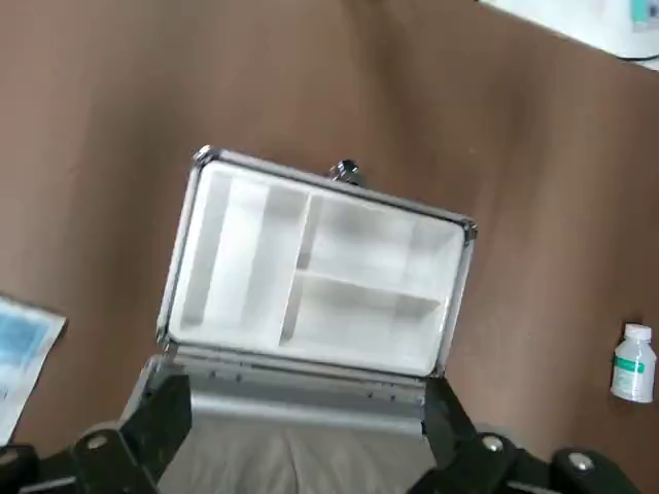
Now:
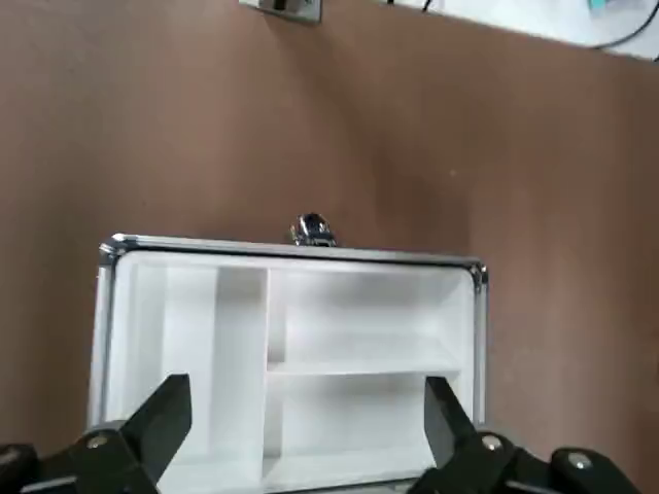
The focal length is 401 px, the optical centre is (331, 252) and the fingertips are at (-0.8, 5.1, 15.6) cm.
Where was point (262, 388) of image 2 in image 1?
[289, 281]
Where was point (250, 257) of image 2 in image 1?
[296, 182]
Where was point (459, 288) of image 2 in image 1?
[453, 240]
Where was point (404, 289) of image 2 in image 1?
[408, 231]
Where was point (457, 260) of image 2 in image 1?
[455, 217]
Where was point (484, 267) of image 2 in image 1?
[475, 225]
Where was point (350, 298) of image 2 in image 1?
[366, 229]
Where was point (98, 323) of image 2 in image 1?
[185, 209]
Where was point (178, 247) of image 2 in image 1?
[248, 165]
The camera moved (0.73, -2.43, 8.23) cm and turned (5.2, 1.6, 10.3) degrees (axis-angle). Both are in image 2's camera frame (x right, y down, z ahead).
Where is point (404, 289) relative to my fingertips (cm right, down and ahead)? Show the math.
Same point in image 1: (408, 231)
Lens distortion: small
With the camera's turn undone = (408, 231) rotated by (-5.2, -1.6, -10.3) degrees = (395, 255)
Shift in y = 255 - 289 = -34 px
Pixels from centre = 255 - 252 = 3 px
Depth = (focal length * move down - pixels from centre * move ahead) / shift = (401 * (-2.43) - 3 * 8.23) / (-34) = (-974.43 - 24.69) / (-34) = -999.12 / (-34) = 29.4 cm
Right of the camera = (x - centre x) * depth / focal length = (404 - 331) * 29.4 / 401 = 5.4 cm
Down from the camera = (y - centre y) * depth / focal length = (289 - 252) * 29.4 / 401 = 2.7 cm
Offset = (right, down, depth) - fingertips = (5.4, 2.7, 29.4) - (-0.8, 5.1, 15.6) = (6.2, -2.4, 13.8) cm
Would the fingertips close on that exact spot? no
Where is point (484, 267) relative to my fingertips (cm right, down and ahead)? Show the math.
Same point in image 1: (475, 225)
Lens distortion: small
With the camera's turn undone = (475, 225) rotated by (-5.2, -1.6, -10.3) degrees = (458, 237)
Shift in y = 237 - 267 = -30 px
Pixels from centre = 237 - 252 = -15 px
Depth = (focal length * move down - pixels from centre * move ahead) / shift = (401 * (-2.43) - (-15) * 8.23) / (-30) = (-974.43 - (-123.45)) / (-30) = -850.98 / (-30) = 28.4 cm
Right of the camera = (x - centre x) * depth / focal length = (484 - 331) * 28.4 / 401 = 10.8 cm
Down from the camera = (y - centre y) * depth / focal length = (267 - 252) * 28.4 / 401 = 1.1 cm
Offset = (right, down, depth) - fingertips = (10.8, 1.1, 28.4) - (-0.8, 5.1, 15.6) = (11.6, -4.0, 12.8) cm
Would the fingertips close on that exact spot? no
